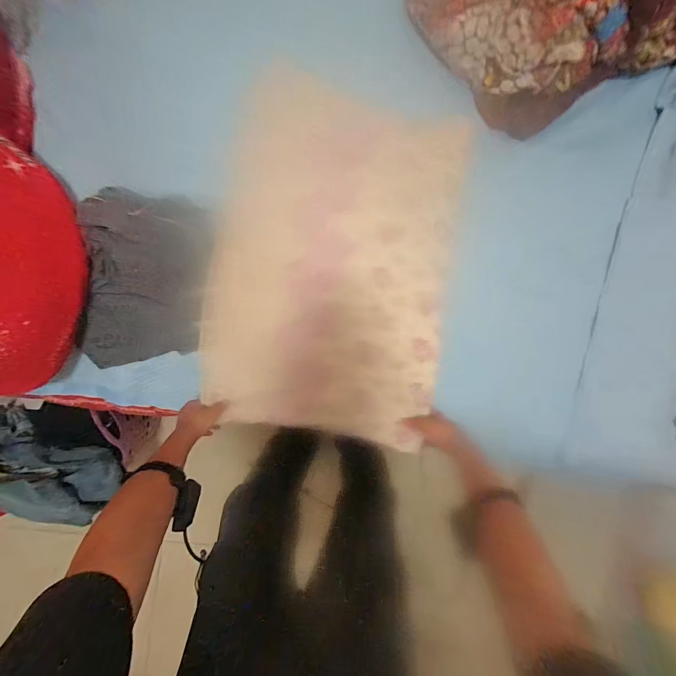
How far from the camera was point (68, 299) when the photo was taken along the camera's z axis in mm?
593

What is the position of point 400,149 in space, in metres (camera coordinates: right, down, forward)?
(0.127, -0.386, 0.627)

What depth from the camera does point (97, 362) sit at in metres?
0.677

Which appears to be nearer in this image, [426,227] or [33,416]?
[426,227]

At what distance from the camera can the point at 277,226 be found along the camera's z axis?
0.660 meters

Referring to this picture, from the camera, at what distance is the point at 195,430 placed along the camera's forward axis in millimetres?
586

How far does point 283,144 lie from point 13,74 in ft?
1.716

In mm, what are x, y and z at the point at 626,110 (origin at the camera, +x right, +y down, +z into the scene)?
(702, -554, 745)

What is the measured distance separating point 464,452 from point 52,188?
3.056 feet

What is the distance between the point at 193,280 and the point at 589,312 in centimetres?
100.1

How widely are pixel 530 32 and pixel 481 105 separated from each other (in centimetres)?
13.2

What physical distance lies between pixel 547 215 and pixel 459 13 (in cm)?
49.4

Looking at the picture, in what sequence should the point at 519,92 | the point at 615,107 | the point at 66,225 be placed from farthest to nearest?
the point at 615,107 → the point at 519,92 → the point at 66,225

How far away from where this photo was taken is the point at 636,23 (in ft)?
1.981

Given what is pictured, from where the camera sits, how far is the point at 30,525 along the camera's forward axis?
1095mm

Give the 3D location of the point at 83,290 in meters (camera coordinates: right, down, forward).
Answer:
(-0.515, -0.096, 0.618)

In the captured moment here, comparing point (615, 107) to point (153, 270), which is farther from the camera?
point (615, 107)

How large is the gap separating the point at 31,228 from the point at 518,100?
3.284ft

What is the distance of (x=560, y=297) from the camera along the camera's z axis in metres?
0.844

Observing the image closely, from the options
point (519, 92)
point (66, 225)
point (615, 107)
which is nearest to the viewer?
point (66, 225)

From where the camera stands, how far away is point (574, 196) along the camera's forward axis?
0.789m

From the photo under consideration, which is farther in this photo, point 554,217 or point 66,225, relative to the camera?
point 554,217

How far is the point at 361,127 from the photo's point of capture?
2.034ft
